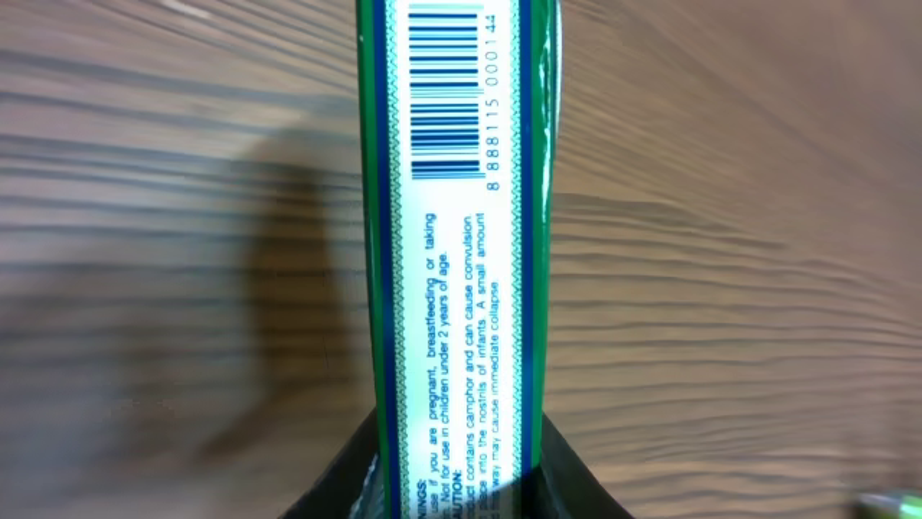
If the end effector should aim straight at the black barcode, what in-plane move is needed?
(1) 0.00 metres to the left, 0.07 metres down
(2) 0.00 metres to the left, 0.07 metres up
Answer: 2
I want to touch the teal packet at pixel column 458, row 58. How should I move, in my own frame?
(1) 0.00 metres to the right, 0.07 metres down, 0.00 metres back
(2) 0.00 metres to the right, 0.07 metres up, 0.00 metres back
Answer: 2
